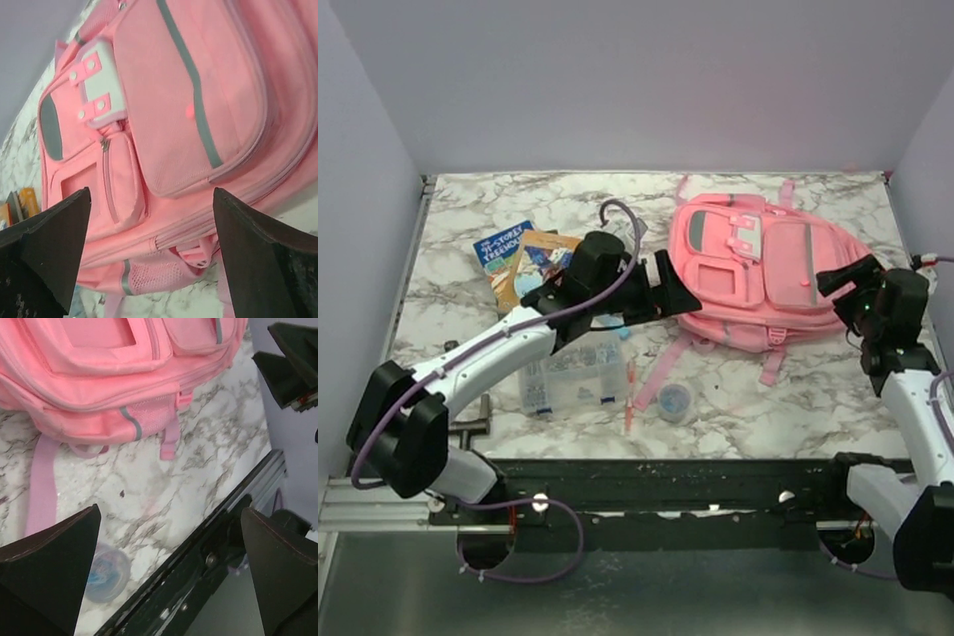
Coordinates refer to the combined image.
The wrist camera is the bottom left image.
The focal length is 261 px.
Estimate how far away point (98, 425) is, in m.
0.255
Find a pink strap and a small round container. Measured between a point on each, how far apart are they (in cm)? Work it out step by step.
Pink strap: pixel (39, 483), depth ≈ 27.3 cm
Small round container: pixel (107, 578), depth ≈ 28.0 cm
Gap across the image ≈ 12.4 cm
Depth gap = 28.0 − 27.3 = 0.7 cm
Total distance = √(gap across the image² + depth gap²) = √(12.4² + 0.7²) = 12.4 cm
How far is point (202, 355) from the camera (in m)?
0.347
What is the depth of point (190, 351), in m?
0.327
